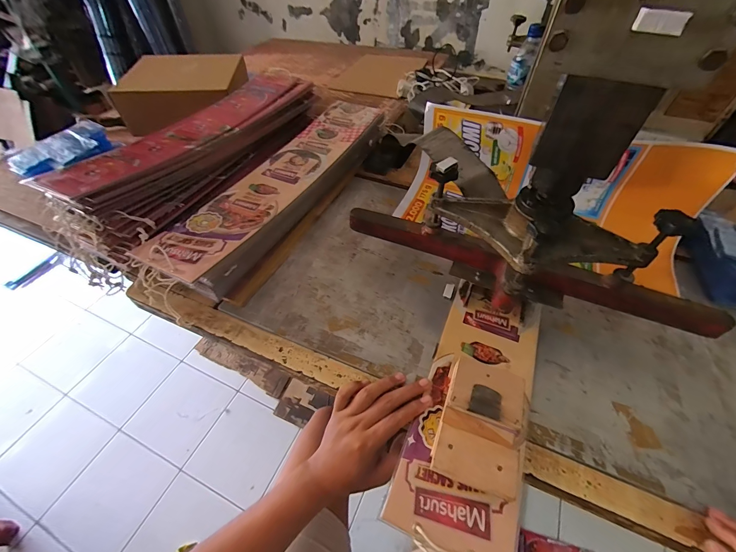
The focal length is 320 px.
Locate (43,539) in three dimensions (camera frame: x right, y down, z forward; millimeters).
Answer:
(-1033, 839, 1020)

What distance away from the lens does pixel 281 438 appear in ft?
4.02

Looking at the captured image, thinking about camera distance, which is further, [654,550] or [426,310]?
[654,550]

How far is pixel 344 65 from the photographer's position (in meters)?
1.15

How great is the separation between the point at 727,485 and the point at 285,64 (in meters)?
1.49

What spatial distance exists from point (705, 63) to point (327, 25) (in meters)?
1.92

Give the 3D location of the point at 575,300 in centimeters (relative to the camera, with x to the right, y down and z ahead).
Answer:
(31.6, 3.7, 48.8)

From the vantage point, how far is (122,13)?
1.64 meters

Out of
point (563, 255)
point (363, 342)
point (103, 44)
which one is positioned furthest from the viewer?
point (103, 44)

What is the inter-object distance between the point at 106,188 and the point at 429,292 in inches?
19.56

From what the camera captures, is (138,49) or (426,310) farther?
(138,49)

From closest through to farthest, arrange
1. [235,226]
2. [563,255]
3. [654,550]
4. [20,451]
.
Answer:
[563,255] < [235,226] < [654,550] < [20,451]

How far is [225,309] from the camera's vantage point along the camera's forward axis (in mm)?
477

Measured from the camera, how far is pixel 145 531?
40.53 inches

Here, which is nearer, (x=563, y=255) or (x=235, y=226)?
(x=563, y=255)

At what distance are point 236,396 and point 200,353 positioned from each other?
269mm

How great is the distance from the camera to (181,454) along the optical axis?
3.821 feet

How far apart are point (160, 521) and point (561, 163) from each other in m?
1.46

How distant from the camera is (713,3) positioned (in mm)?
198

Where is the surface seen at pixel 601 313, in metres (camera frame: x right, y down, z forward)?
(0.346, 0.056, 0.474)

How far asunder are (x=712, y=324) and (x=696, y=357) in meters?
0.08

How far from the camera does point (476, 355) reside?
42.5 centimetres

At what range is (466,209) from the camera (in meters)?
0.40
